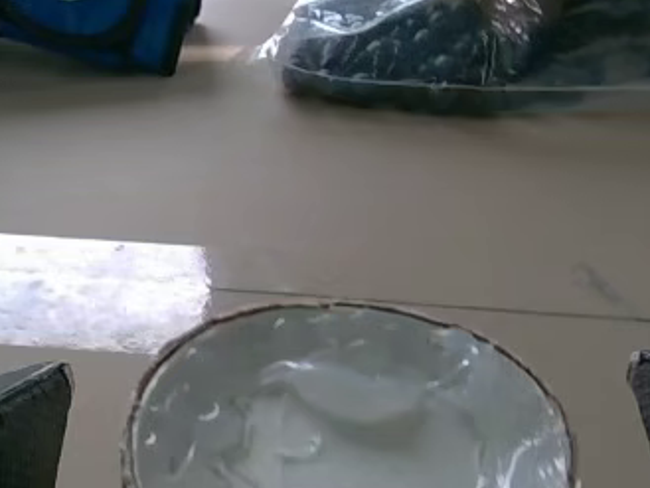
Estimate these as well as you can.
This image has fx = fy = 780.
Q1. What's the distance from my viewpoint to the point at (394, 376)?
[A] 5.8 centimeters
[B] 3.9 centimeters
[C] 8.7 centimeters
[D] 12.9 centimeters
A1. [C] 8.7 centimeters

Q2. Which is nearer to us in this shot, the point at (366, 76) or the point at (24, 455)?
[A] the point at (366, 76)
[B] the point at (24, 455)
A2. [B] the point at (24, 455)

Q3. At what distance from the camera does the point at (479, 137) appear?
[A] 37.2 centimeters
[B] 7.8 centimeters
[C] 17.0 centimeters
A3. [A] 37.2 centimeters

